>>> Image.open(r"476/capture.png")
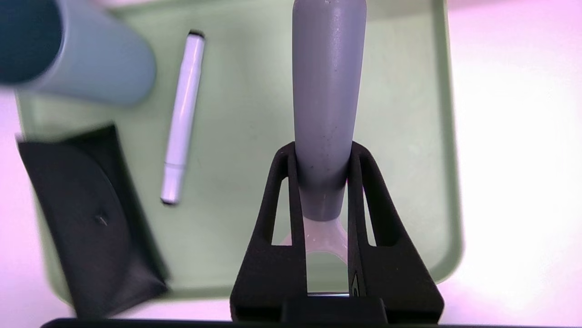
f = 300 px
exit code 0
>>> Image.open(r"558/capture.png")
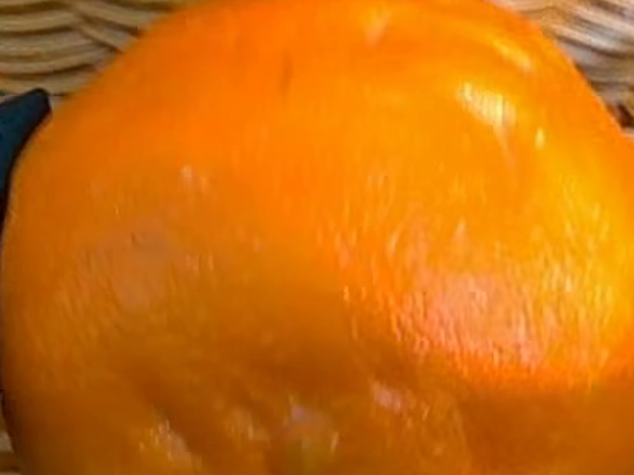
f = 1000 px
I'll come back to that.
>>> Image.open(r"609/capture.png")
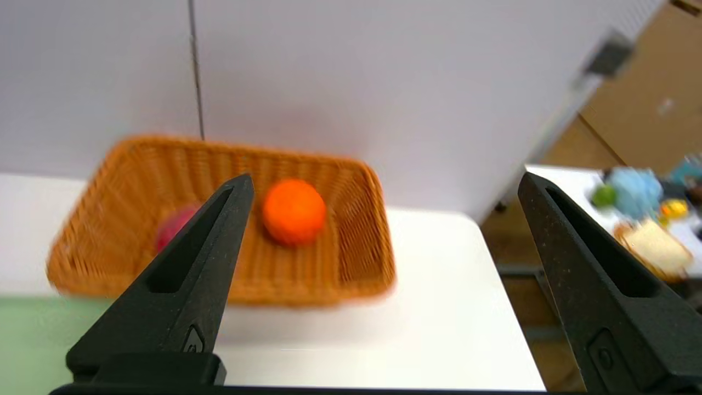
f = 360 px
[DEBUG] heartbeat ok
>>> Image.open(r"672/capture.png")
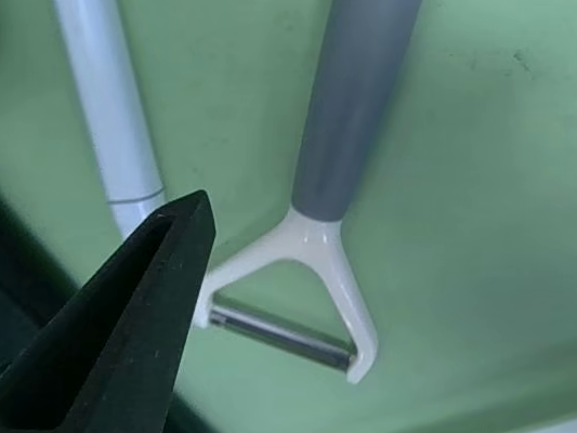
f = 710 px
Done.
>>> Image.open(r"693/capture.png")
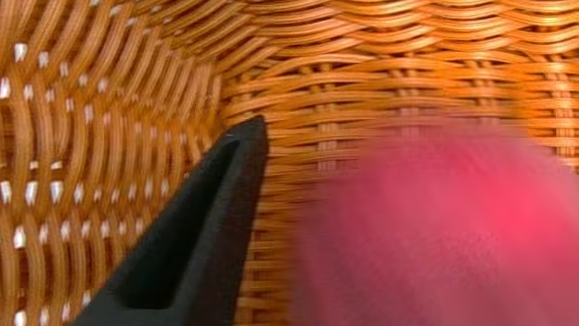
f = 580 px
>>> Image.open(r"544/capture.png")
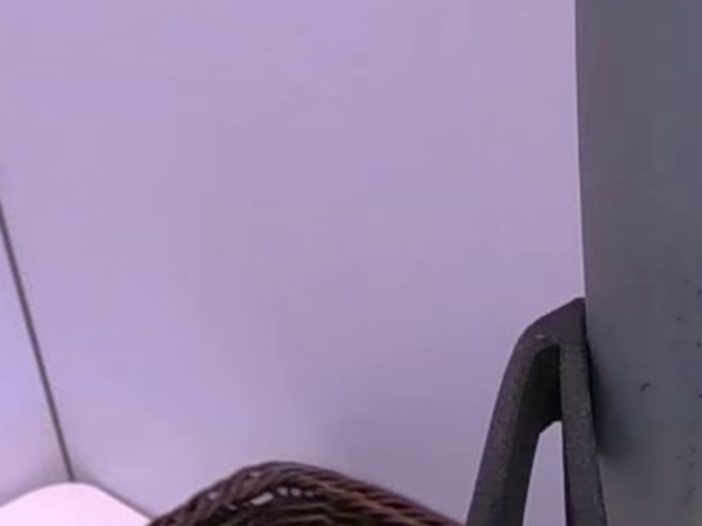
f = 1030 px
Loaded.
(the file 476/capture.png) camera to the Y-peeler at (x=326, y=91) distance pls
101 mm
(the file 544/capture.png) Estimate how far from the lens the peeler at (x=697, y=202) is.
103 mm
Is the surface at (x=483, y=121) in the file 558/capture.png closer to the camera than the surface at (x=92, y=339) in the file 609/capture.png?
no
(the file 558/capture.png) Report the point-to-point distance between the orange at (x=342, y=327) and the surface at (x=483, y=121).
23 mm
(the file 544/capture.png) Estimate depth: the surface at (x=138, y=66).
528 mm
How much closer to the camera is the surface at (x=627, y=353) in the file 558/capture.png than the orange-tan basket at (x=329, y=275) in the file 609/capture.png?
333 mm
